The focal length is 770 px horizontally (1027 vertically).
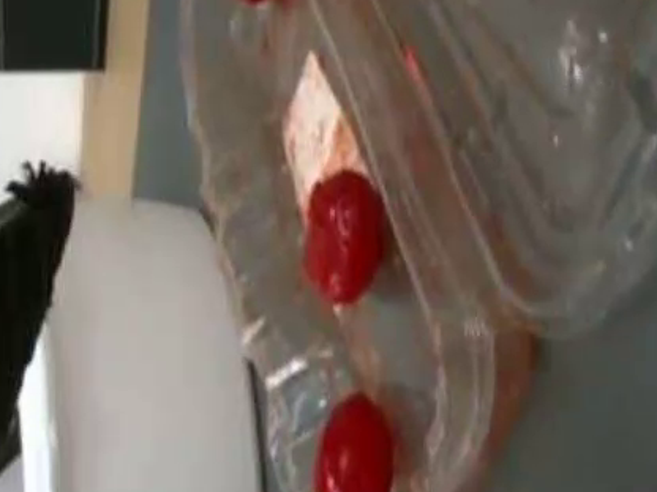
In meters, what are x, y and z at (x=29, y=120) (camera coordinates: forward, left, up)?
(0.895, 0.352, 0.111)

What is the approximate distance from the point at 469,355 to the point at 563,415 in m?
0.03

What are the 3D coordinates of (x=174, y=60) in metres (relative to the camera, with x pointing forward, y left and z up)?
(0.454, 0.092, 0.083)

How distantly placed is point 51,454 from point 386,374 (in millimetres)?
135

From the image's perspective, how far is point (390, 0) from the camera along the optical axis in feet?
0.71

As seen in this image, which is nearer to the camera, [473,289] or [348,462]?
[473,289]

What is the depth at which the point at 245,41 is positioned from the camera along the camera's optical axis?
0.31m

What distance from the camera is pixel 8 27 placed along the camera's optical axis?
2.236ft

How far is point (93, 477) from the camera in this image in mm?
296

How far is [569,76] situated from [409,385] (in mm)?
91

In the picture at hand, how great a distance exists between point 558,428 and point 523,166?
0.148 feet

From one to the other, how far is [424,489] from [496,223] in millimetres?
63

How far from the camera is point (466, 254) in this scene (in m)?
0.19

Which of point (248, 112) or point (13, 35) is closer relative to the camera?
point (248, 112)

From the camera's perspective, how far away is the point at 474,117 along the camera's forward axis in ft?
0.62

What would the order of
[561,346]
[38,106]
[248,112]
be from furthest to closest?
[38,106]
[248,112]
[561,346]

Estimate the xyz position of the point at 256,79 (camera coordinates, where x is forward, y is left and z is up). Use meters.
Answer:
(0.304, 0.029, 0.050)

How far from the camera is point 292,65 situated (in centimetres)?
27.5

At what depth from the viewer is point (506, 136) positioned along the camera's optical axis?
18.0 centimetres

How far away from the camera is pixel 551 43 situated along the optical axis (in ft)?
0.54

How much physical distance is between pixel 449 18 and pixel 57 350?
0.633 ft

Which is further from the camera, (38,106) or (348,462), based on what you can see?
(38,106)

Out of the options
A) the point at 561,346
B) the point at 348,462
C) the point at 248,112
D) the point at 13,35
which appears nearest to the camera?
the point at 561,346
